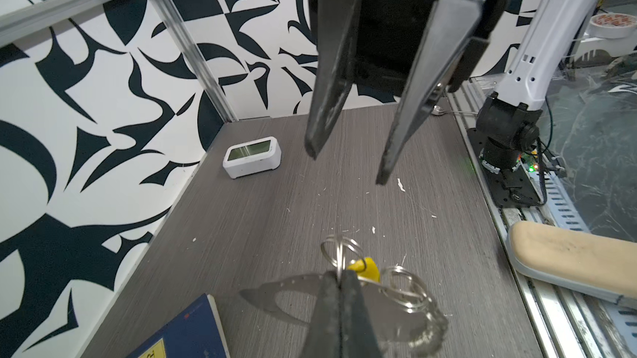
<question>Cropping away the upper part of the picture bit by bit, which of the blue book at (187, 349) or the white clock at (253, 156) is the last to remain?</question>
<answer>The blue book.</answer>
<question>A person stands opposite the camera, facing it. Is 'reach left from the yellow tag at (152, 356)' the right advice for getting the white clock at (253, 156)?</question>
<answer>Yes.</answer>
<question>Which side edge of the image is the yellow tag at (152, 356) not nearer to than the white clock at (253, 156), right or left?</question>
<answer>Right.</answer>
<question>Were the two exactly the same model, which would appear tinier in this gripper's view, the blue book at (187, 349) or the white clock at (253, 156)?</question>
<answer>The white clock.</answer>
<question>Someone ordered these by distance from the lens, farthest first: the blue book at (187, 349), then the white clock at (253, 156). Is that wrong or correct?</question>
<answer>Wrong.</answer>
